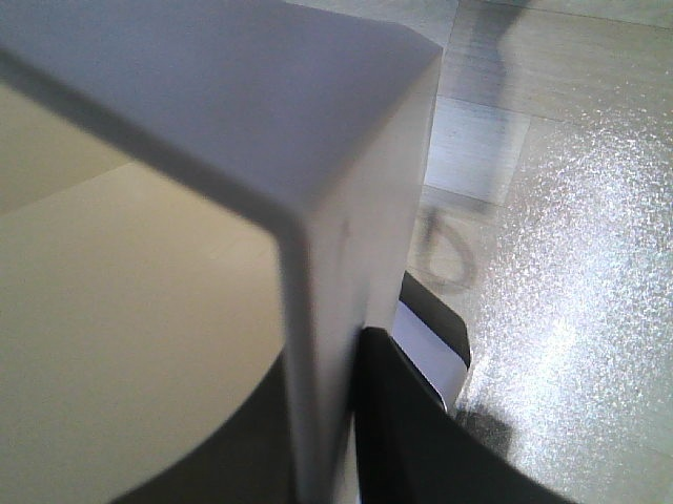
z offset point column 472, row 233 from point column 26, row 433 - 0.489 m.
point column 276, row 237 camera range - 0.070 m.
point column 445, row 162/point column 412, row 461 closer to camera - Point column 412, row 461.
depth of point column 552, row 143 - 0.670 m.
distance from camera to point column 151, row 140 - 0.079 m.
